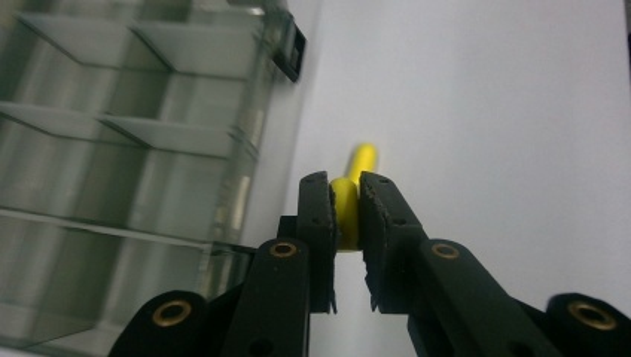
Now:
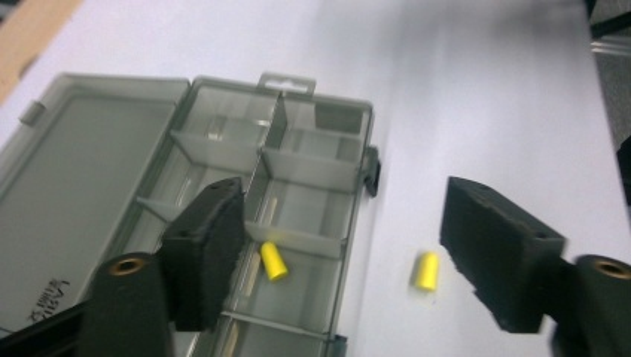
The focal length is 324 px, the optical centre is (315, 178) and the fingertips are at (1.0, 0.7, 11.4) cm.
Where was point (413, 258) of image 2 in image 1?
[347, 154]
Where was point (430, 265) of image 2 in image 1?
[364, 160]
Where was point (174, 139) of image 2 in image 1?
[31, 26]
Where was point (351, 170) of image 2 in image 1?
[248, 40]
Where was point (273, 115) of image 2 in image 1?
out of view
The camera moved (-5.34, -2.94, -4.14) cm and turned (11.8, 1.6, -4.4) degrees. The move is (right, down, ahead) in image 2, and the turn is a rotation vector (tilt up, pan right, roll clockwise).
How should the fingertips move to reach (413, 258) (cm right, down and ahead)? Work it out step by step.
Match in image 1: (347, 154)
Lens distortion: small
With the camera's turn undone = (347, 154) rotated by (-11.8, -1.6, 4.4) degrees = (337, 223)
Parallax in x = 337 - 413 = -76 px
Pixels from centre = 337 - 315 = 22 px
Depth = (focal length * move right - pixels from centre * move ahead) / parallax = (324 * (-5.34) - 22 * (-4.14)) / (-76) = (-1730.16 - (-91.08)) / (-76) = -1639.08 / (-76) = 21.6 cm
Right of the camera = (x - centre x) * depth / focal length = (413 - 315) * 21.6 / 324 = 6.5 cm
Down from the camera = (y - centre y) * depth / focal length = (258 - 178) * 21.6 / 324 = 5.3 cm
From the fingertips = (right, down, depth) - fingertips = (6.5, 5.3, 21.6) - (1.0, 0.7, 11.4) = (5.5, 4.6, 10.2) cm
Between the fingers? no
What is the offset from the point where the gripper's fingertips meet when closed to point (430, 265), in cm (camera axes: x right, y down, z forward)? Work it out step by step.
Match in image 1: (364, 160)
Lens distortion: small
With the camera's turn undone = (364, 160) rotated by (-11.8, -1.6, 4.4) degrees = (354, 231)
Parallax in x = 354 - 430 = -76 px
Pixels from centre = 354 - 315 = 39 px
Depth = (focal length * move right - pixels from centre * move ahead) / parallax = (324 * (-5.34) - 39 * (-4.14)) / (-76) = (-1730.16 - (-161.46)) / (-76) = -1568.7 / (-76) = 20.6 cm
Right of the camera = (x - centre x) * depth / focal length = (430 - 315) * 20.6 / 324 = 7.3 cm
Down from the camera = (y - centre y) * depth / focal length = (265 - 178) * 20.6 / 324 = 5.5 cm
From the fingertips = (right, down, depth) - fingertips = (7.3, 5.5, 20.6) - (1.0, 0.7, 11.4) = (6.3, 4.8, 9.2) cm
Between the fingers? no
